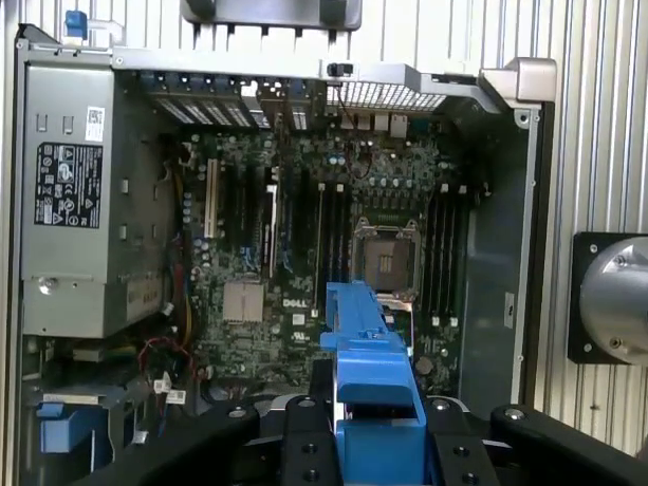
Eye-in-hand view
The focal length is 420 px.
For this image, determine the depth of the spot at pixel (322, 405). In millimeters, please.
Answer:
104
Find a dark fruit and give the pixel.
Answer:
Dark fruit not found
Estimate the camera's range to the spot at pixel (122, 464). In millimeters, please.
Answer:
82
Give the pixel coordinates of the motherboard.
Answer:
(307, 254)
